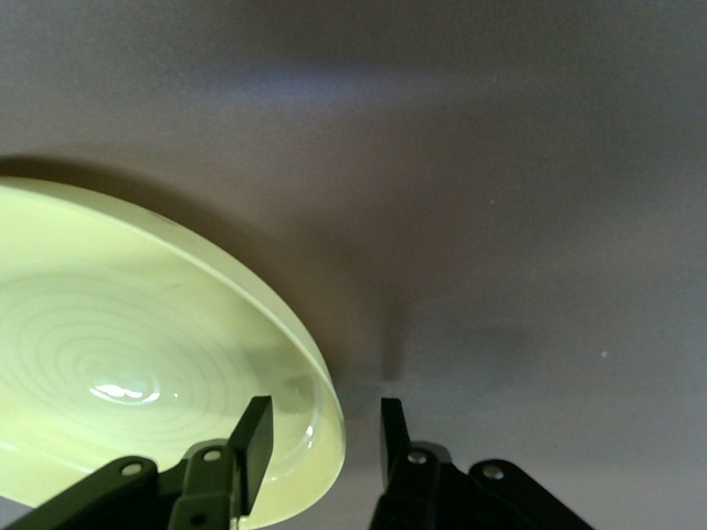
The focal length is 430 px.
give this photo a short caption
gripper reaching over a dish's rim
Does point column 454, row 417 appear deeper in the image than point column 69, row 202? (yes/no)
Yes
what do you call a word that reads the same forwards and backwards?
it's called a palindrome, like 'level'.
Quick one: the plate at pixel column 122, row 364 or point column 130, row 294, which is farther out from the camera?
The farther one is the plate at pixel column 122, row 364.
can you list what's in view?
pale yellow dish, black gripper fingers, grey surface
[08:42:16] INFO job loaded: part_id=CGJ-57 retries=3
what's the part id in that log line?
CGJ-57
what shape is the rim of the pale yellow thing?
its rim is curved and looks round.
For point column 393, row 488 and point column 327, row 299, which is farther from the camera?
Looks like point column 327, row 299.
